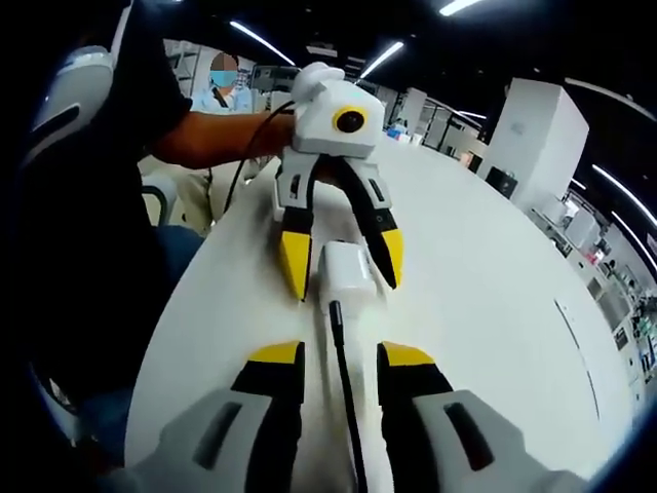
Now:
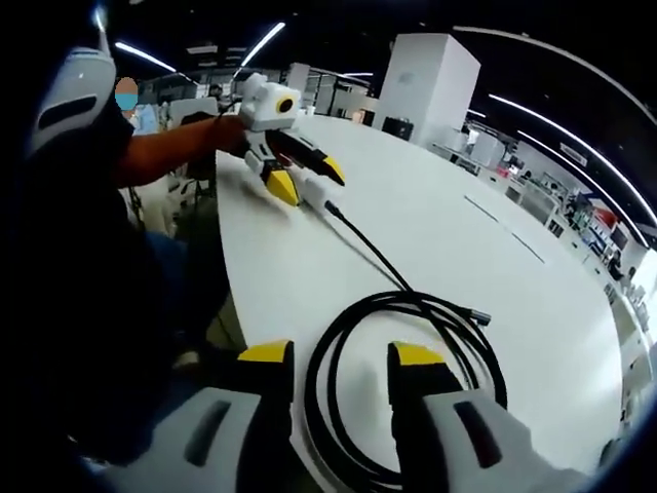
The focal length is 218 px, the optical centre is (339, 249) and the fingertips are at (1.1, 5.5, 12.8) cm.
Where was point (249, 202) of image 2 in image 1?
[264, 256]
